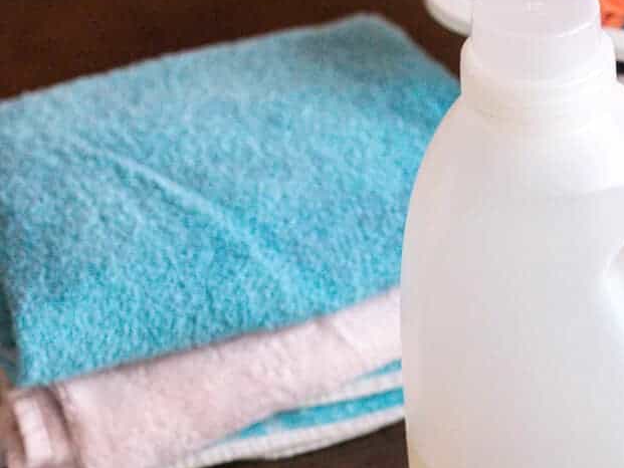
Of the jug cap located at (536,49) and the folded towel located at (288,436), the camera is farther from the folded towel.
